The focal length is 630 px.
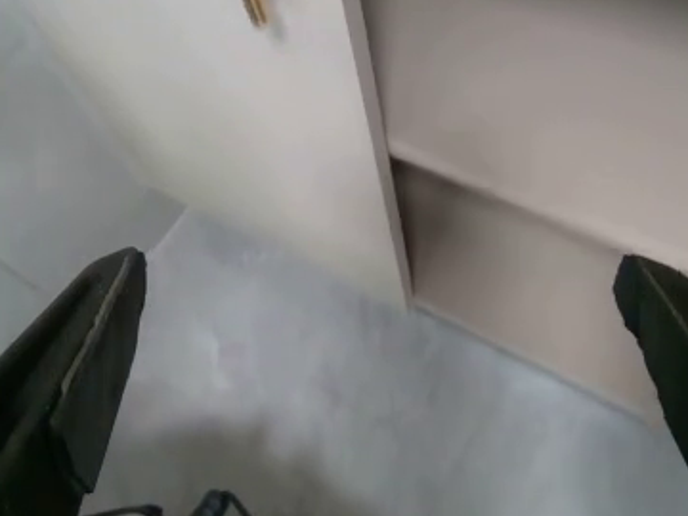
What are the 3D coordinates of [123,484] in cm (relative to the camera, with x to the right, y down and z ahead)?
(-29.9, 30.8, 82.9)

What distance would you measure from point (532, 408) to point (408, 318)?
20.1 centimetres

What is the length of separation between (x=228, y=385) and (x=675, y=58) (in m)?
0.66

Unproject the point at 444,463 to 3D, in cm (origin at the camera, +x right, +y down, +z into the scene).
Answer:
(12.5, 25.6, 76.6)

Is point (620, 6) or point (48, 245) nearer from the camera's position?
point (620, 6)

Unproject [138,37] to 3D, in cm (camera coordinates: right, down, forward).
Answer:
(-17.2, -18.5, 53.0)

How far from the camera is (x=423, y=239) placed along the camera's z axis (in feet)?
2.50

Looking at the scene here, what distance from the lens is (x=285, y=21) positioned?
402mm

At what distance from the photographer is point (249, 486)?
31.51 inches

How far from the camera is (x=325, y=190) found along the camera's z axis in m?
0.59

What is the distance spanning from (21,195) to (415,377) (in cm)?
54.1

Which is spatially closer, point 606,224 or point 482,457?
point 606,224

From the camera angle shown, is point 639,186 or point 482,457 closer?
point 639,186

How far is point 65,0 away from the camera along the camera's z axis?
55.1 centimetres

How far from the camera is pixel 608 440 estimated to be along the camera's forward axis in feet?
2.43

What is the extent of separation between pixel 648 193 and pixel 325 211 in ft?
1.00

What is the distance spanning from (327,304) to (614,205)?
51.8 cm

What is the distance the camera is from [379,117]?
46.5 cm

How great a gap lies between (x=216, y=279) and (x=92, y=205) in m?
0.21

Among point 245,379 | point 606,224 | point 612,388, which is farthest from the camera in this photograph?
point 245,379

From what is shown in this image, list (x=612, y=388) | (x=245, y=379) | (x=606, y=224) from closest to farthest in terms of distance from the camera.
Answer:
(x=606, y=224) → (x=612, y=388) → (x=245, y=379)

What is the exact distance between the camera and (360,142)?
47.8 cm

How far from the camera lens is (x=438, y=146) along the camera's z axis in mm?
476
